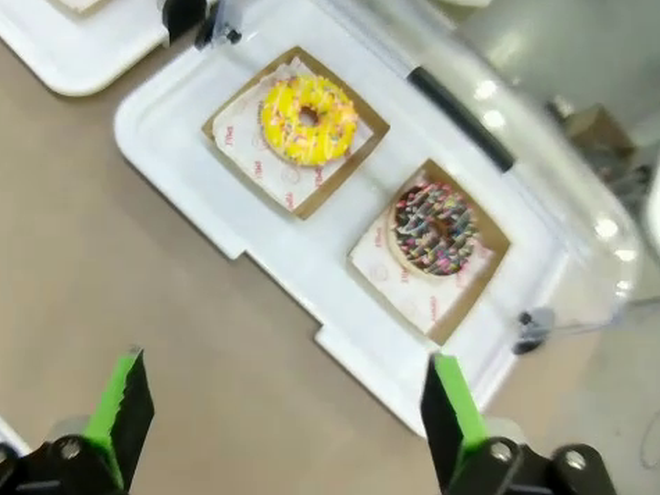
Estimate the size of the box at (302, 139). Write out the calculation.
Actual span: about 13.2 cm
Opposite edges: (247, 84), (344, 180)
Span in pixels = sqrt((344 - 247)^2 + (180 - 84)^2) = 136 px
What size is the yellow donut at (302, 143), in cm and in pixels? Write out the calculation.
Actual span: about 8.8 cm
Opposite edges: (295, 78), (323, 163)
Span in pixels = sqrt((323 - 295)^2 + (163 - 78)^2) = 89 px
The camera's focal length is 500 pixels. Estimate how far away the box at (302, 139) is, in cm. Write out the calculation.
Distance from the camera = focal length * actual span / span in pixels = 500 * 13.2 / 136 = 48.5 cm
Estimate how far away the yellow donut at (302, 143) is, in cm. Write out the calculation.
Distance from the camera = focal length * actual span / span in pixels = 500 * 8.8 / 89 = 49.4 cm
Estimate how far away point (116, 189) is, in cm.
45.9
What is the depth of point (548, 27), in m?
1.776
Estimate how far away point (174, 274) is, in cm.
45.1
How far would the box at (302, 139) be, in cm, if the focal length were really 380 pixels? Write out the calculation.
Distance from the camera = focal length * actual span / span in pixels = 380 * 13.2 / 136 = 36.9 cm
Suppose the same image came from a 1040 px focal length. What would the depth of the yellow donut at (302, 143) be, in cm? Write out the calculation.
Distance from the camera = focal length * actual span / span in pixels = 1040 * 8.8 / 89 = 102.8 cm
